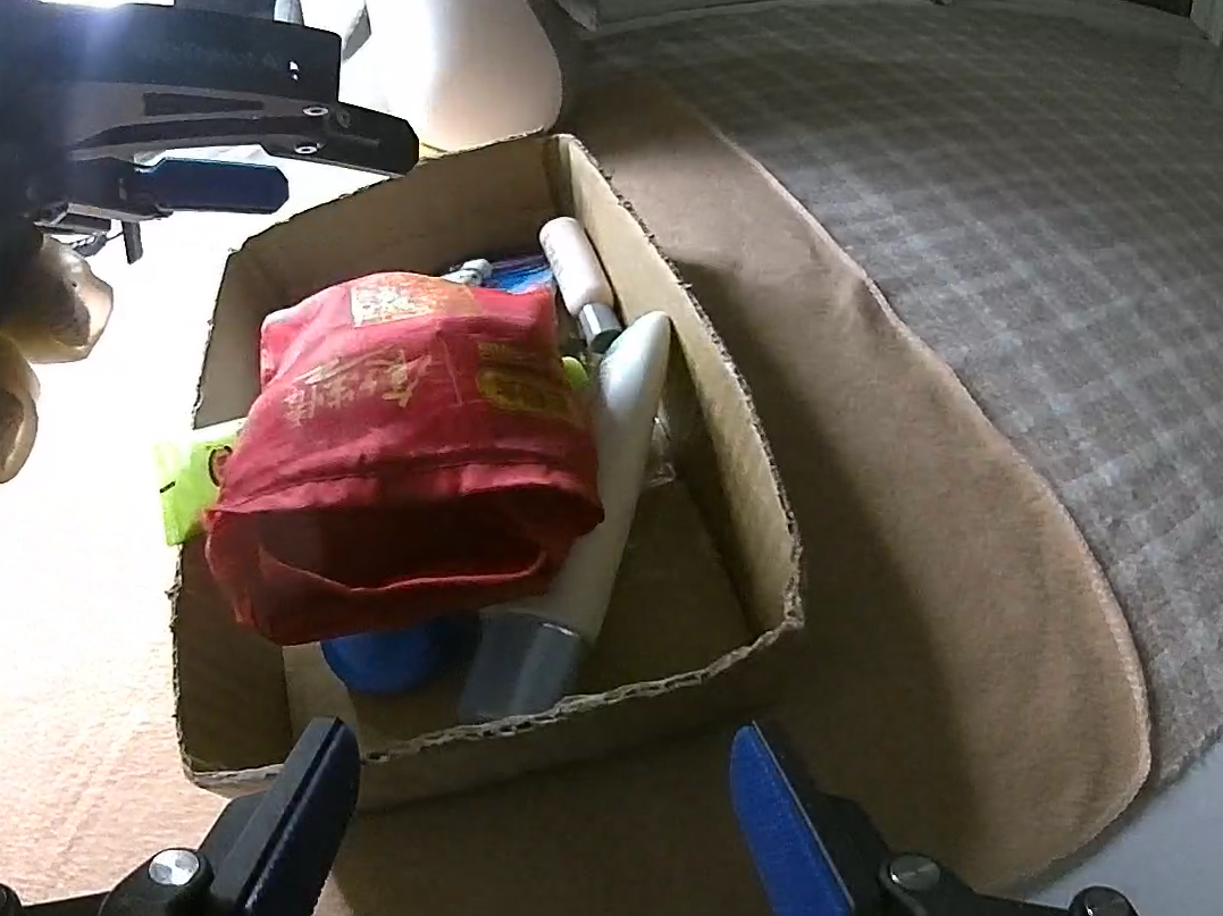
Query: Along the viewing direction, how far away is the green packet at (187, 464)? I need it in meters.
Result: 0.209
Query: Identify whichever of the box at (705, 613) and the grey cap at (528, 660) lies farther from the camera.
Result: box
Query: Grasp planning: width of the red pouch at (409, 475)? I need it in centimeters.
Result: 9.5
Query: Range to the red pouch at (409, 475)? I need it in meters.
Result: 0.156
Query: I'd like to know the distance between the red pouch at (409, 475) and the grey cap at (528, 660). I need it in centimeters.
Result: 5.6
